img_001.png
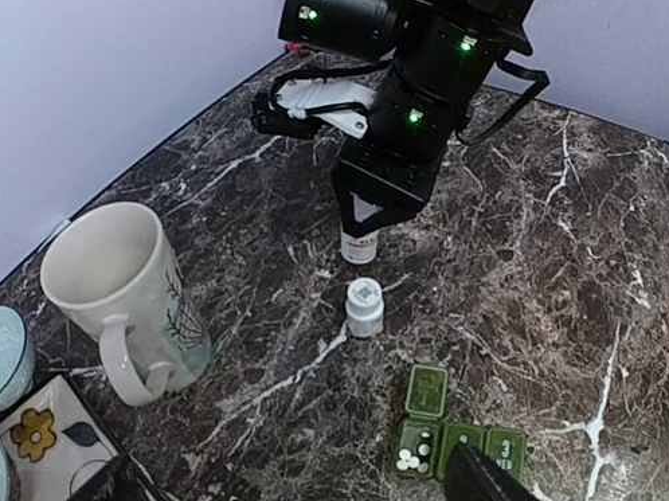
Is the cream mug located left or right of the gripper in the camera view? left
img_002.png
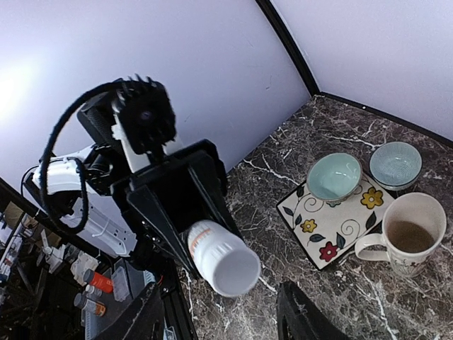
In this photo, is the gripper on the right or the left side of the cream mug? left
